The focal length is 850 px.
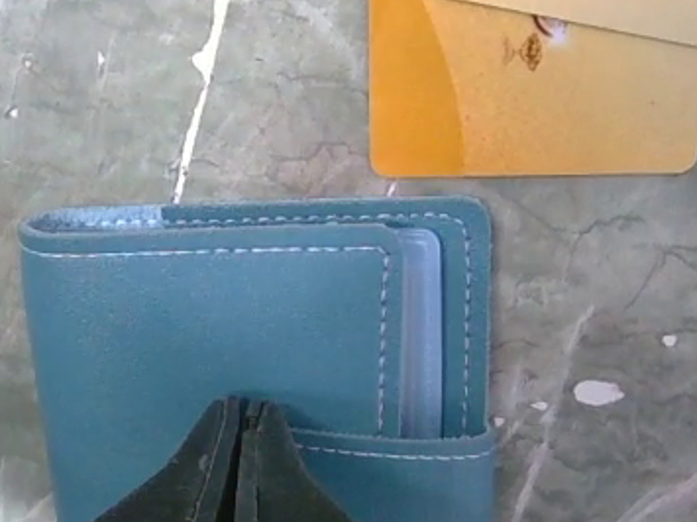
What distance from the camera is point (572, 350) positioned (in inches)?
6.02

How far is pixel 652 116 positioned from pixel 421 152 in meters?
0.037

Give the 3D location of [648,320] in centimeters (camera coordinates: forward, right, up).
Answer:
(15.1, 5.1, -1.1)

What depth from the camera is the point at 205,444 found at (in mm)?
115

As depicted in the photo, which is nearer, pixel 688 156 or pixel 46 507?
pixel 688 156

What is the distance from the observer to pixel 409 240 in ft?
0.468

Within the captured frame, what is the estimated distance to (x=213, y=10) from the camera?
140 mm

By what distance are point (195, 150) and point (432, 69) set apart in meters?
0.042

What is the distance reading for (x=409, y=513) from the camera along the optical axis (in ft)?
0.458

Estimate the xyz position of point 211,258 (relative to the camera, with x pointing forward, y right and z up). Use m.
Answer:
(0.136, -0.022, 0.000)

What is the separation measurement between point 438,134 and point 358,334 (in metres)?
0.035

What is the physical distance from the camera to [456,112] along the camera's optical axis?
0.466 feet

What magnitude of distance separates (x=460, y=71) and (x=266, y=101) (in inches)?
1.26

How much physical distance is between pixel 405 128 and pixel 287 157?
0.80 inches

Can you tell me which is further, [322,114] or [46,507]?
[46,507]

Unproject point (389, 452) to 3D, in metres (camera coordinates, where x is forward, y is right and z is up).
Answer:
(0.138, 0.006, -0.031)

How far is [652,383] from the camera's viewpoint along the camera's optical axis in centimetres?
15.4

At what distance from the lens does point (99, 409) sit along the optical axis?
0.144 meters

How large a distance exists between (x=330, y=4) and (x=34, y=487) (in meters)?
0.109

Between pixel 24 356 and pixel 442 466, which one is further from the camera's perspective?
pixel 24 356

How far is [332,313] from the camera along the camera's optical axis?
0.452 feet
